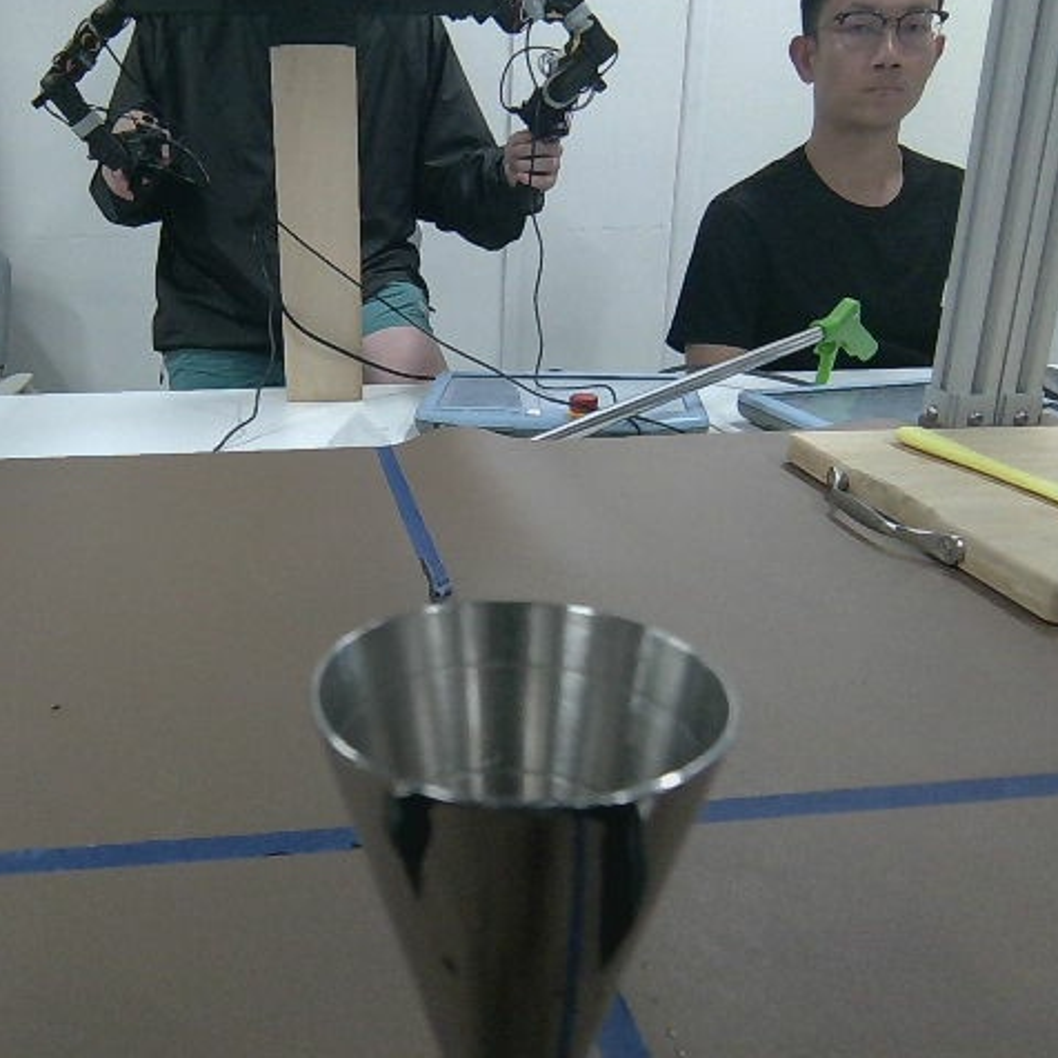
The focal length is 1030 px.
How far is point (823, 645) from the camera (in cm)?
38.8
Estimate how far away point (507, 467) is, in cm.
61.1
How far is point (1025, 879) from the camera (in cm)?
26.3
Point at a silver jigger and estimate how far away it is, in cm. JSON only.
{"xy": [525, 747], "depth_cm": 14.0}
